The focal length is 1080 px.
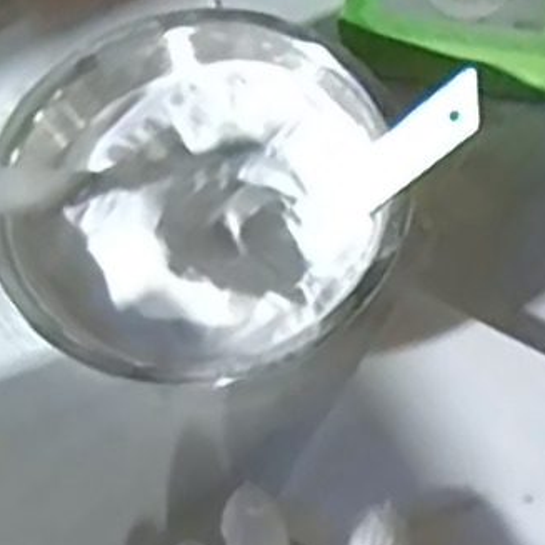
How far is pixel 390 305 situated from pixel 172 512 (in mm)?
107

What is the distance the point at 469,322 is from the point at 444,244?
37 millimetres

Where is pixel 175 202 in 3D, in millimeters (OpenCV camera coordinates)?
(-35, -25, 400)

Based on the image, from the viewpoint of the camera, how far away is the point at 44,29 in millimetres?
487

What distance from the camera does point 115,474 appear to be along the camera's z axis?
1.291ft

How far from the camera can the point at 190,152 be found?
0.427m

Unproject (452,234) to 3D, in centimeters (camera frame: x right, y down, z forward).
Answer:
(6.9, -1.5, 41.1)

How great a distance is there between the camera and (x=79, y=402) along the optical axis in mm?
407

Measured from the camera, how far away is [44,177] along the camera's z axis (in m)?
0.406

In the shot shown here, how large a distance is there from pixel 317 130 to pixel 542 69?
3.55 inches

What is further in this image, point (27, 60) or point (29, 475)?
point (27, 60)

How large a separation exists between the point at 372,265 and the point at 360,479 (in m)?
0.074

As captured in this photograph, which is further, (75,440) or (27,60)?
(27,60)

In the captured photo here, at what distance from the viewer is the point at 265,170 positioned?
1.378ft

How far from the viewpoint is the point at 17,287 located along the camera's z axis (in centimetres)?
38.1

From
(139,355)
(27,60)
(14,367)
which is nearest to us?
(139,355)

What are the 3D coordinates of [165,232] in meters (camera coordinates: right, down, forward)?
(-0.038, -0.014, 0.389)

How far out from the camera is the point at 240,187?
415 mm

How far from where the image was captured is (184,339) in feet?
1.225

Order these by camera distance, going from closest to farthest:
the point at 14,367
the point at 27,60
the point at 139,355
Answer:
the point at 139,355 < the point at 14,367 < the point at 27,60

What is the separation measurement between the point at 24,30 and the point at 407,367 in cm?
23.5

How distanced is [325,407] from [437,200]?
92 mm
